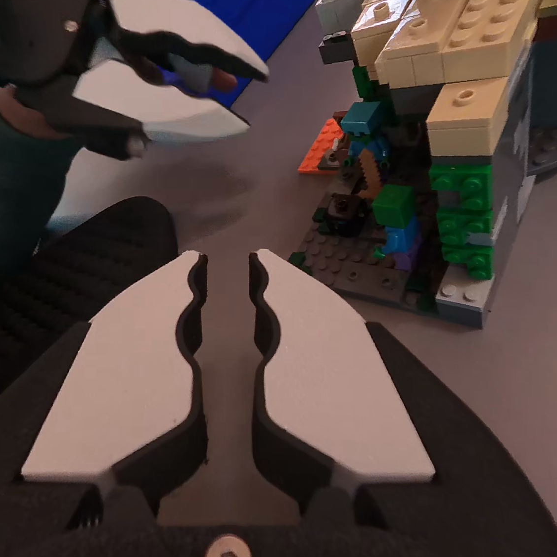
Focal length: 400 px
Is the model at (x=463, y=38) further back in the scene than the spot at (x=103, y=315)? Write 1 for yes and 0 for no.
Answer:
1
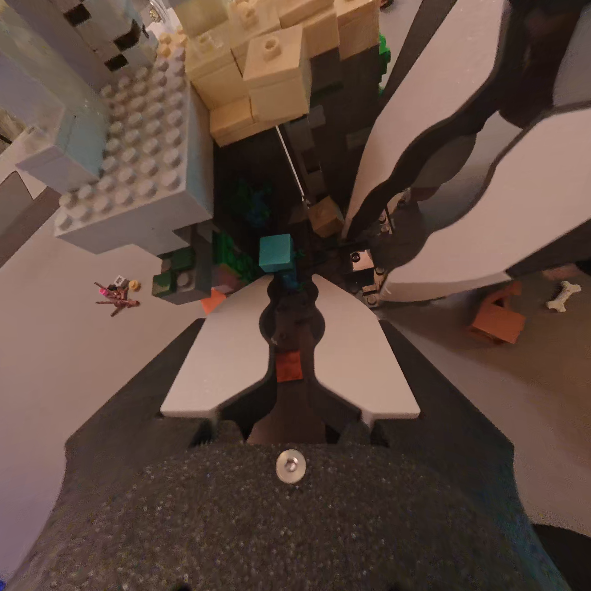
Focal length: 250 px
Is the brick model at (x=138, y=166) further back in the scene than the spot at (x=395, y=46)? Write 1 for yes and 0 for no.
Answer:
0
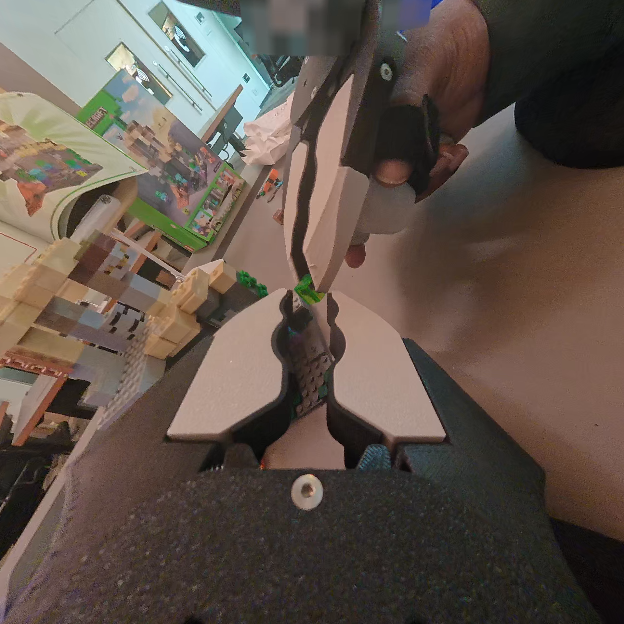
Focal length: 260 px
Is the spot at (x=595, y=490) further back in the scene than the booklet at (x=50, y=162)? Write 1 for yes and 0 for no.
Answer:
0
